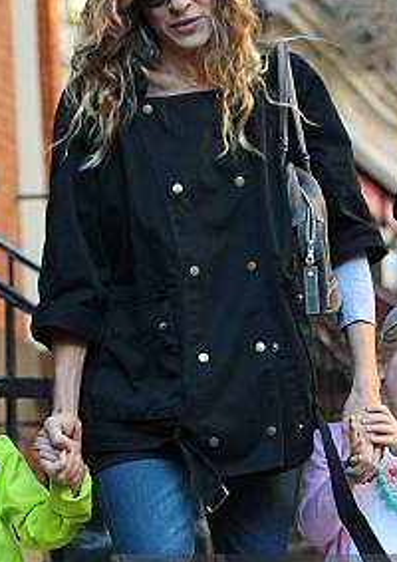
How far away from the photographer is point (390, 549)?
529cm

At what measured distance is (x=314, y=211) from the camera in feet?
17.4

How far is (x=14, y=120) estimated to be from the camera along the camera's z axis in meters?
14.3

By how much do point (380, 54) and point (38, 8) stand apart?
1332cm

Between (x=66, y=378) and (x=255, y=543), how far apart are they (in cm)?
50

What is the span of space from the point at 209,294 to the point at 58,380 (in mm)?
335

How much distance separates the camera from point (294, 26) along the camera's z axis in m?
23.9

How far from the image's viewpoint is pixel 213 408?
5.17 metres

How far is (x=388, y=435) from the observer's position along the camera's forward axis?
5147 millimetres

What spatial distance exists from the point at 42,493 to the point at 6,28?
9010 mm

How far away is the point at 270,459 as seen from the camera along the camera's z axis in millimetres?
5194

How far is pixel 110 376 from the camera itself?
5.24 metres

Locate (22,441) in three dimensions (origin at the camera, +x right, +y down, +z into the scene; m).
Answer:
(-0.79, 0.72, 12.19)

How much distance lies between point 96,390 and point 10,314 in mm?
4114

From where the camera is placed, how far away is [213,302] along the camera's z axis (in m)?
5.22

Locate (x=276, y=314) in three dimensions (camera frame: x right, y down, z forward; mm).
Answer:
(152, 66, 5262)

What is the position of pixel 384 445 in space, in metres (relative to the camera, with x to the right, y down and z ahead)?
(0.35, 0.31, 5.16)

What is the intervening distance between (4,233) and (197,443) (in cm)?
881
